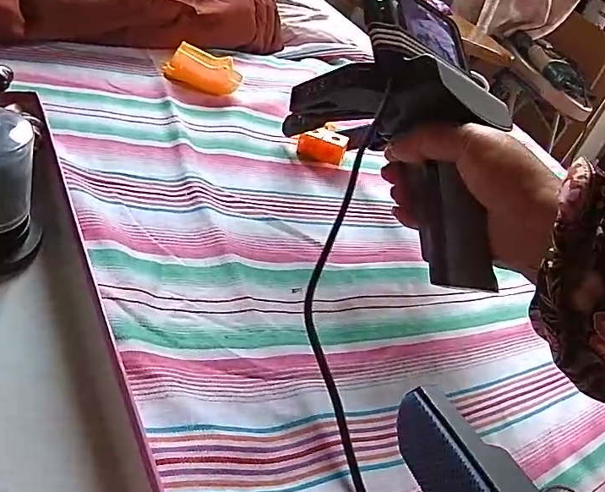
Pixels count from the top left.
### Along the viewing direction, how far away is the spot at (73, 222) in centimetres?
roughly 22.1 centimeters

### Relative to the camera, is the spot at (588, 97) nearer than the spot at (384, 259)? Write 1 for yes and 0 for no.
0

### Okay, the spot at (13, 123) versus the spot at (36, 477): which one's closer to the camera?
the spot at (36, 477)

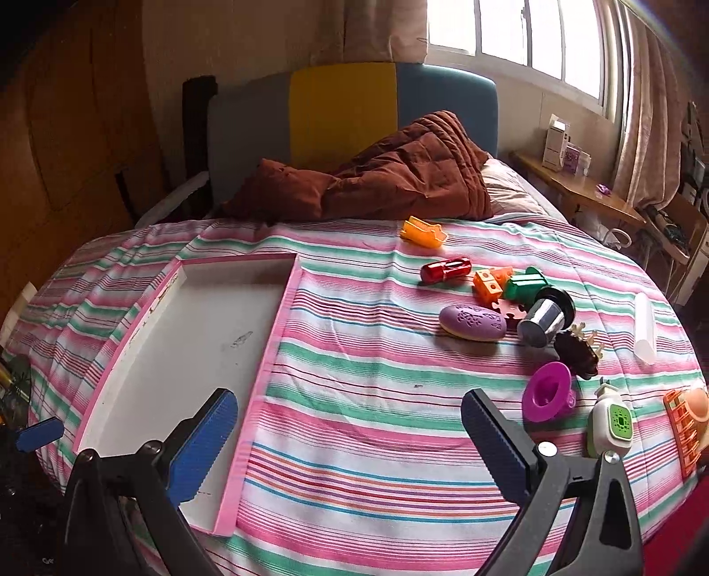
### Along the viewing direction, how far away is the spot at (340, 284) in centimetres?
roughly 33.0 centimeters

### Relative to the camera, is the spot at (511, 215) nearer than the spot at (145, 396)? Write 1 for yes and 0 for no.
0

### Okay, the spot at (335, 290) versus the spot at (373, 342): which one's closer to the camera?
the spot at (373, 342)

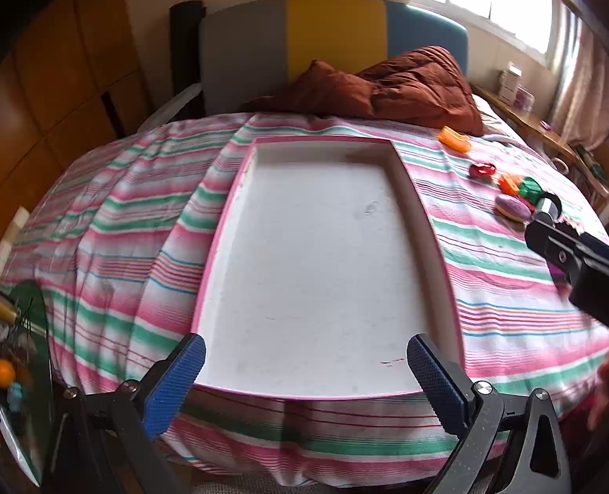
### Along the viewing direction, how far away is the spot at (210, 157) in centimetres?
roughly 33.9 centimeters

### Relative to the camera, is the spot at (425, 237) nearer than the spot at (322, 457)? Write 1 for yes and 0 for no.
0

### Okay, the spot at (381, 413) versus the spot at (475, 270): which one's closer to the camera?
the spot at (381, 413)

